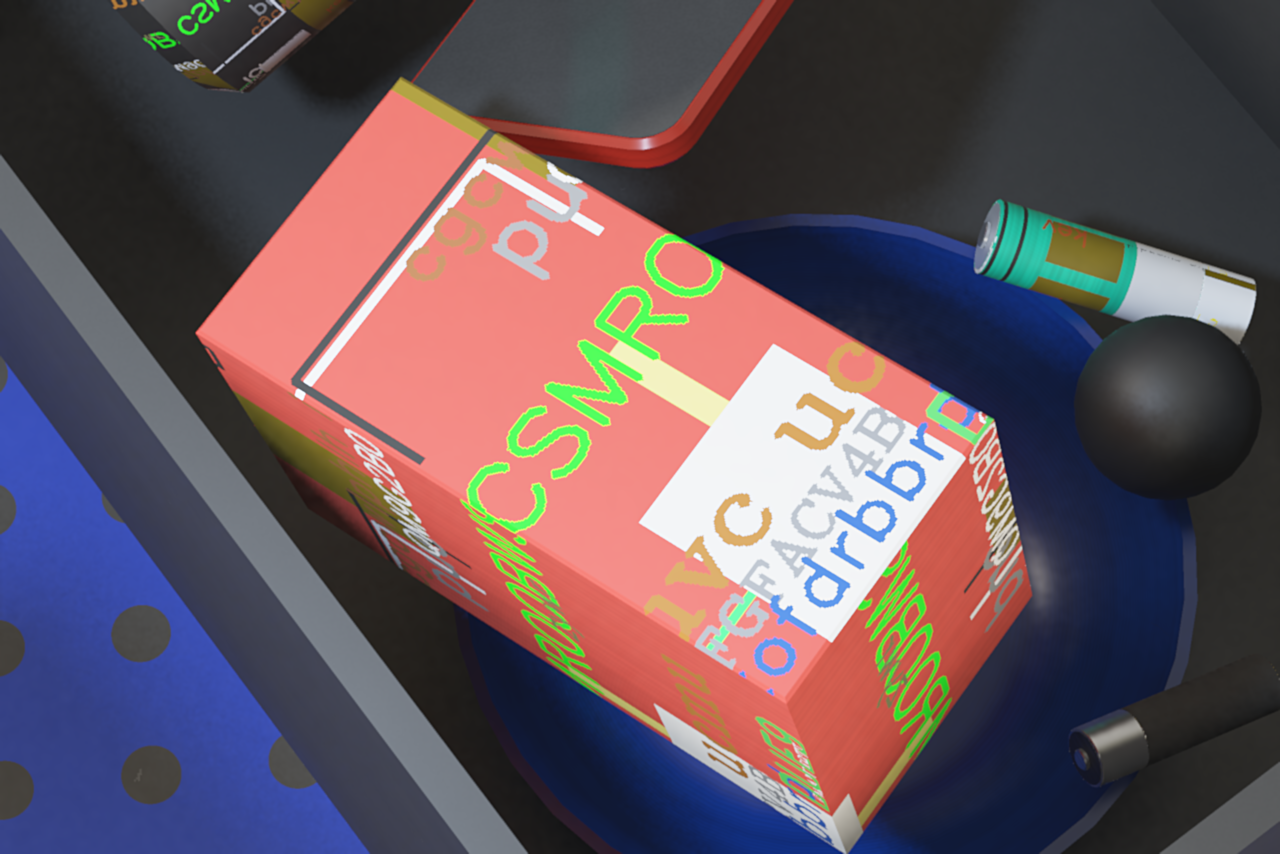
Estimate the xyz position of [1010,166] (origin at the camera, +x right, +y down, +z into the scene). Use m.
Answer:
(0.094, -0.066, 0.958)

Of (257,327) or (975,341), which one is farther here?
(975,341)

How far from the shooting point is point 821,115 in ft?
3.156

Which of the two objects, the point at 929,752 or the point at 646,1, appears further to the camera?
the point at 929,752

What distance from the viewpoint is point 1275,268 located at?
0.951 meters

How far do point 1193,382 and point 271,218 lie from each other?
0.794 feet

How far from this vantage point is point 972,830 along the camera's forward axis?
2.898 ft

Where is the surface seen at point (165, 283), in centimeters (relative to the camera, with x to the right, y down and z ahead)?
(-11.8, -3.6, 94.4)

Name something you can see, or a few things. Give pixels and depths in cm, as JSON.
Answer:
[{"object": "battery", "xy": [1175, 720], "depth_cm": 85.4}, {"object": "box", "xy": [629, 459], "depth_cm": 72.5}]

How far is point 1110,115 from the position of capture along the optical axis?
0.963 m

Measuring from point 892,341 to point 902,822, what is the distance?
0.119 m

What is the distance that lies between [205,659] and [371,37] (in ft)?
0.551

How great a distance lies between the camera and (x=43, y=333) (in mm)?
820

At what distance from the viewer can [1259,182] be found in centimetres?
95.8

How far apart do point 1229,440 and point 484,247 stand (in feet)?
0.652

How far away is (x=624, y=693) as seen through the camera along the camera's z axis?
784 millimetres

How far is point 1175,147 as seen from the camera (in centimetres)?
96.1

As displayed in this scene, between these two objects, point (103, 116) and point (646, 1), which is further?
point (103, 116)
